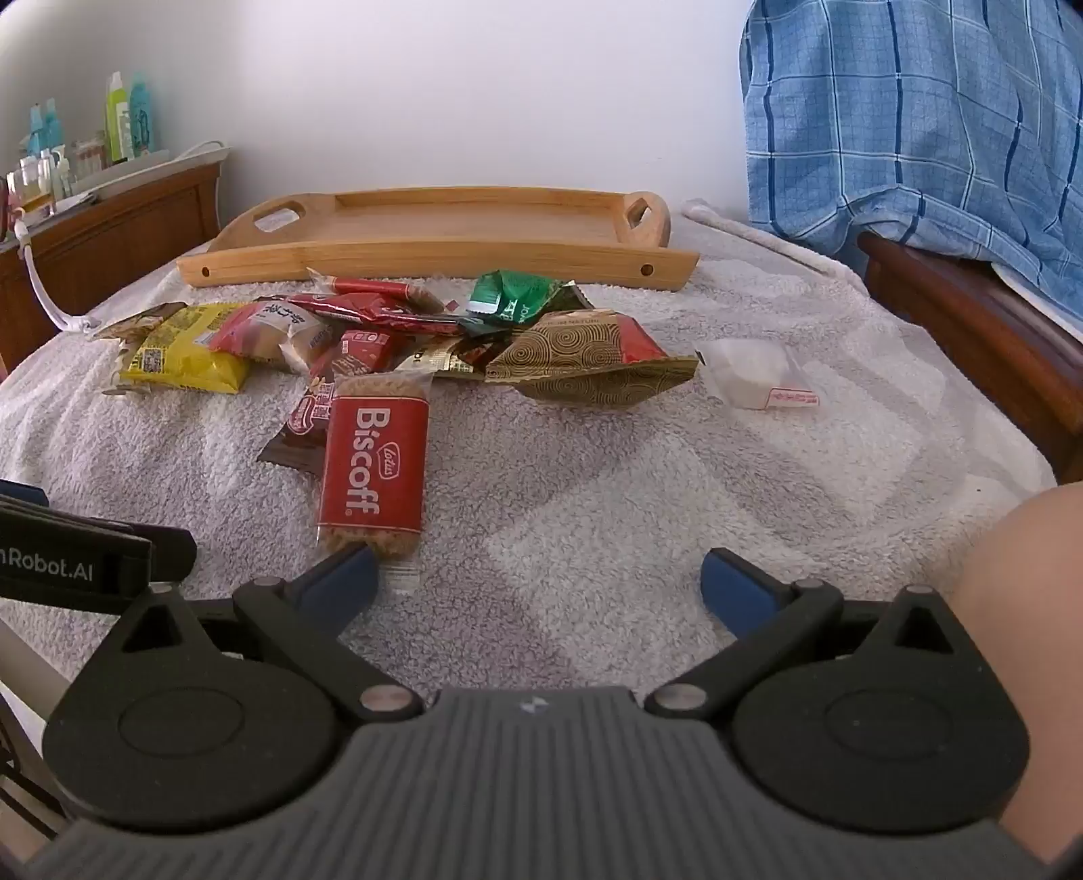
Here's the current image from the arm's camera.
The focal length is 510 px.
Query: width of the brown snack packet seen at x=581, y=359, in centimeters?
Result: roughly 3.3 cm
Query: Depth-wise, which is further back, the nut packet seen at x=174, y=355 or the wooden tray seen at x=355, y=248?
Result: the wooden tray
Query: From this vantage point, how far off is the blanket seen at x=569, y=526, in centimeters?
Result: roughly 16.4 cm
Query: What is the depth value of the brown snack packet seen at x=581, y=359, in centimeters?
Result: roughly 15.9 cm
